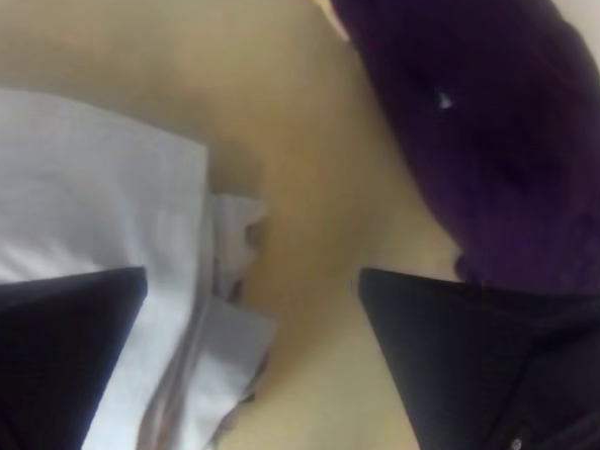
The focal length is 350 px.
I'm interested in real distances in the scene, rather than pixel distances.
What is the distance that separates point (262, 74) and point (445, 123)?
0.371 feet

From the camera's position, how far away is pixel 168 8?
176 mm

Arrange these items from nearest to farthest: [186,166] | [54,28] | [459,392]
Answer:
[459,392] → [186,166] → [54,28]

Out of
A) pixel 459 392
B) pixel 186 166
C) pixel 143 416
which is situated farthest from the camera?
pixel 186 166

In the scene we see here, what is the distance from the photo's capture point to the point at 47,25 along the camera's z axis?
0.486ft

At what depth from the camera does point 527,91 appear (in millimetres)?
151

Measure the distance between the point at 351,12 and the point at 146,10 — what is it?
0.128 meters

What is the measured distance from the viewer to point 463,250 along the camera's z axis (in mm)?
209

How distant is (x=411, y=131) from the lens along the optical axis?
19.5 centimetres

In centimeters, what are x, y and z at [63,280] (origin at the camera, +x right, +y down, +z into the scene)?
(-5.3, 1.4, 6.5)

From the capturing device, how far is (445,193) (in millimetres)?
197

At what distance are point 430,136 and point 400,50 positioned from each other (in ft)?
0.171

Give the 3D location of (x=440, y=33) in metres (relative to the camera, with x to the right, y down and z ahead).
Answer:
(0.080, -0.099, 0.156)

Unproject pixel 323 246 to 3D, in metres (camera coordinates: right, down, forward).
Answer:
(0.014, 0.013, 0.207)

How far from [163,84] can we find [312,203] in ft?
0.367

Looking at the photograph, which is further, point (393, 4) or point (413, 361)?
point (393, 4)

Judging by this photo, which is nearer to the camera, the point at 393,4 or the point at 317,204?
the point at 393,4

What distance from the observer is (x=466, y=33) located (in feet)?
0.499

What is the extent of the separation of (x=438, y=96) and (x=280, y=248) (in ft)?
0.412

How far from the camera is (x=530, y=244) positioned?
0.555 feet

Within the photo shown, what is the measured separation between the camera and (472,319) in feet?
0.200

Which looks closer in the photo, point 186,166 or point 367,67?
point 186,166

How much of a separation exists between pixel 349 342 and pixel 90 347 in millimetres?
172
